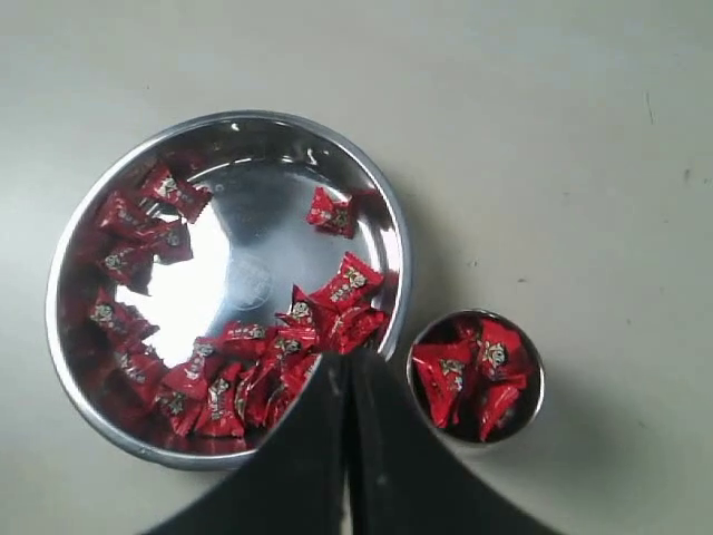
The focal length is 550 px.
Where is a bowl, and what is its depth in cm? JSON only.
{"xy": [439, 331], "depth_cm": 28.6}
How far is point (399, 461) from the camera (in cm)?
7.5
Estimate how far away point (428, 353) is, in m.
0.28
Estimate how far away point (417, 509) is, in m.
0.06
